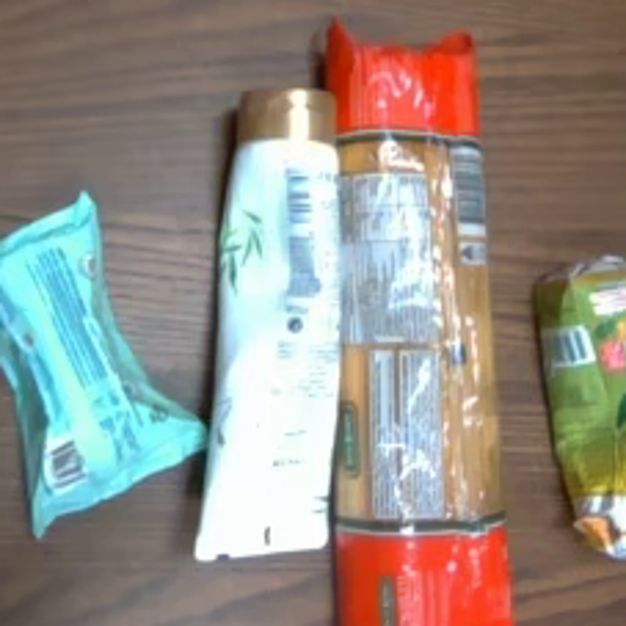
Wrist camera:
Which way should the wrist camera pan, left or right, to bring the green packet located at (23, 299) to the middle of the image?
=> left
Which way in the image should the green packet located at (23, 299) be dragged so it ends up nearer the white tube, left or right?
=> right
